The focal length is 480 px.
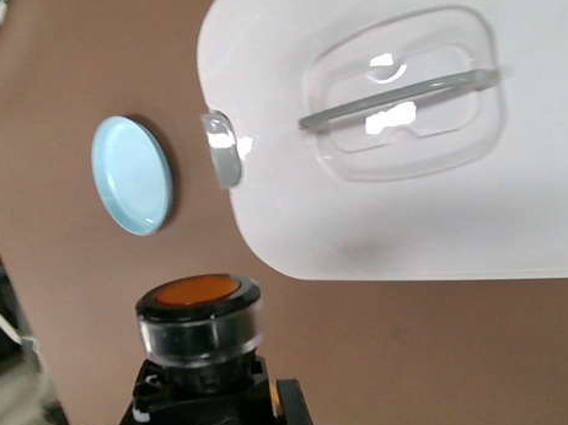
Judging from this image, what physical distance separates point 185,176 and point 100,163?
19.0 centimetres

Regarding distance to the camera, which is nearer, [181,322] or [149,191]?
[181,322]

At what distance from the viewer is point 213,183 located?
0.643 m

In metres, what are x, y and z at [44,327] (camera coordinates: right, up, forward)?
(-0.595, -0.286, 1.134)

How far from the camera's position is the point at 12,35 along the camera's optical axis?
33.84 inches

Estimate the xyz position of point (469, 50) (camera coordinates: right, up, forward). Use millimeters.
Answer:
(104, 91, 278)

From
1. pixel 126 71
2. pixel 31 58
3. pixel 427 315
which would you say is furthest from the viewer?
pixel 31 58

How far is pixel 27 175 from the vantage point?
97.0cm

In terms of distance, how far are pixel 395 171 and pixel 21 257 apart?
1.063m

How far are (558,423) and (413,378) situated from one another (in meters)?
0.139

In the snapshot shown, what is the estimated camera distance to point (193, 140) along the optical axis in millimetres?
644

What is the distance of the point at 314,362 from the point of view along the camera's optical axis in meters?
0.615

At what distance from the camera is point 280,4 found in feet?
1.111

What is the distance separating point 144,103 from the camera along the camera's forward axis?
0.684 m

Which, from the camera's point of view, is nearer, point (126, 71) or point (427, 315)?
point (427, 315)

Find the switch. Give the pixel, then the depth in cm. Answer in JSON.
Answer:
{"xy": [199, 322], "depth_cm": 11.6}

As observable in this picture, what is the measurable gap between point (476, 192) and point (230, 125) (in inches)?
7.69

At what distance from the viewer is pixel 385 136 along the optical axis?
319 millimetres
